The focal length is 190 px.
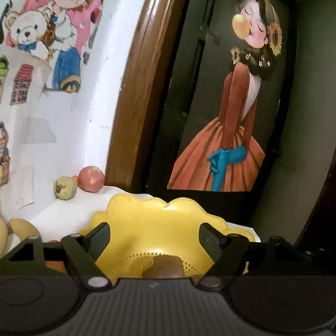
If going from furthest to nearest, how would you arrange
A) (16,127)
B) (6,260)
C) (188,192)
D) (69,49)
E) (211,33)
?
(188,192) > (211,33) > (69,49) > (16,127) > (6,260)

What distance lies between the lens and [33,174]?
0.939 ft

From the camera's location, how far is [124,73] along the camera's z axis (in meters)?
0.43

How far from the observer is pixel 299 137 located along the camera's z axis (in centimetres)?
111.2

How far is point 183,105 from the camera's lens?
699 millimetres

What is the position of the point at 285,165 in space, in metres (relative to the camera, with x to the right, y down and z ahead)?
(0.865, -0.027, 1.233)

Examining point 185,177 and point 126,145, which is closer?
point 126,145

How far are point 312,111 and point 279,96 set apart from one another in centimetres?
33.2

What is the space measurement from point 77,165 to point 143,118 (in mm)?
210

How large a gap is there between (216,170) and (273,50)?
0.76m

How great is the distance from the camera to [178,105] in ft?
2.27

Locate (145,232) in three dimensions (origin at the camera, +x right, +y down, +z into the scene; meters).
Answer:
(-0.032, 0.095, 0.276)

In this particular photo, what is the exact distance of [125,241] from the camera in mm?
248

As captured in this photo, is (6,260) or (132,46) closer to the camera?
(6,260)

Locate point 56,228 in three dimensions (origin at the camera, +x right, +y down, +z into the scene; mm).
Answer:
(-197, 106, 289)

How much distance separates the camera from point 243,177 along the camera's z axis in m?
1.01

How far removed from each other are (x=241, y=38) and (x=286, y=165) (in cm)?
93.6

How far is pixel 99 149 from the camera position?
0.49 metres

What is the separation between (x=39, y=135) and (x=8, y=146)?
0.08 meters

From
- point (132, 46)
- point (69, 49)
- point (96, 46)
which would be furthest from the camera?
point (132, 46)

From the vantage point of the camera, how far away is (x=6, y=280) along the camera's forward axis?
0.04m

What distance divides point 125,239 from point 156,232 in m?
0.05

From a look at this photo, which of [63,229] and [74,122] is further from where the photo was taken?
[74,122]
